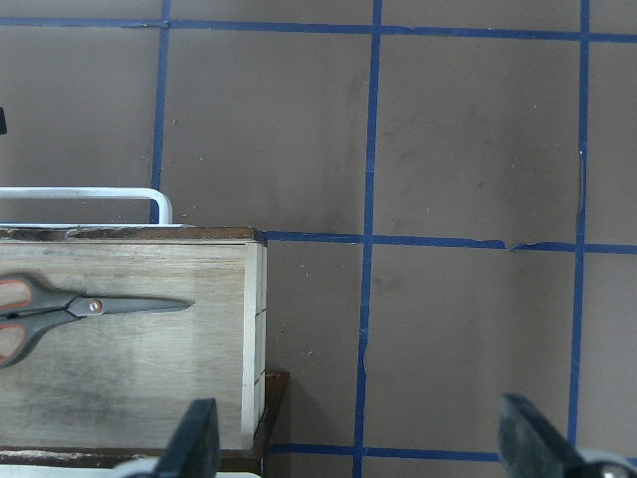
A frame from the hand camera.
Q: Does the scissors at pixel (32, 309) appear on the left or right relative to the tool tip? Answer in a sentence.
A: Pretty sure it's left.
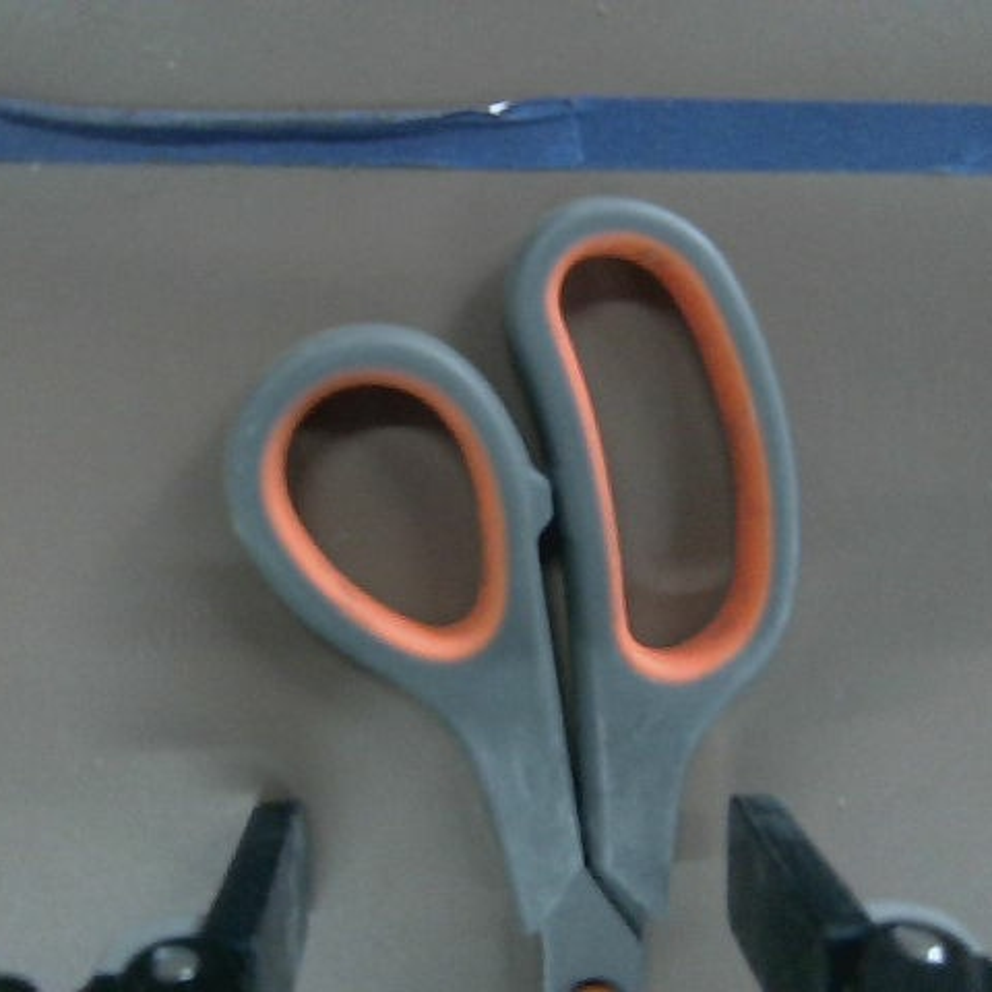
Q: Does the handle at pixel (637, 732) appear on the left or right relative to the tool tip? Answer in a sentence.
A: Pretty sure it's right.
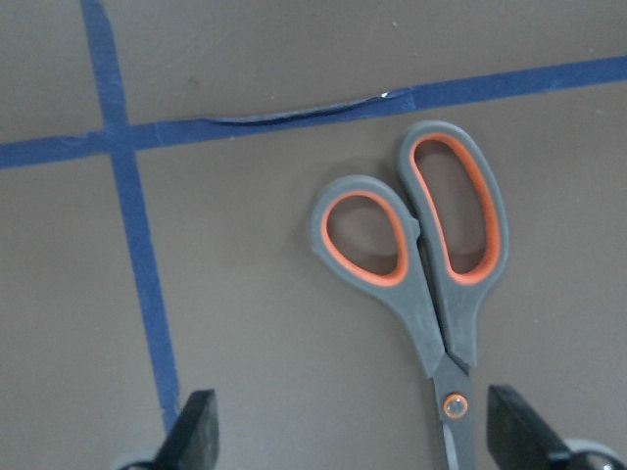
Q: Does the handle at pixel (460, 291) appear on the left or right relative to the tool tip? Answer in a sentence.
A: Pretty sure it's right.
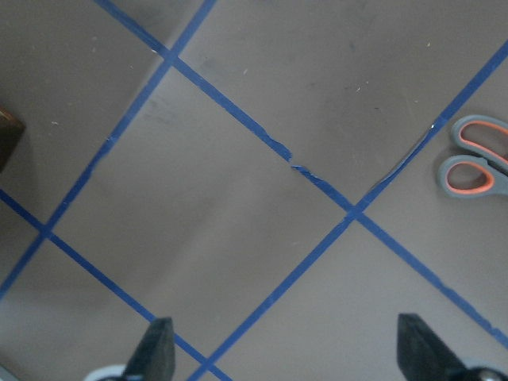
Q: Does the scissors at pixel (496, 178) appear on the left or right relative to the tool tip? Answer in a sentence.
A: Pretty sure it's right.
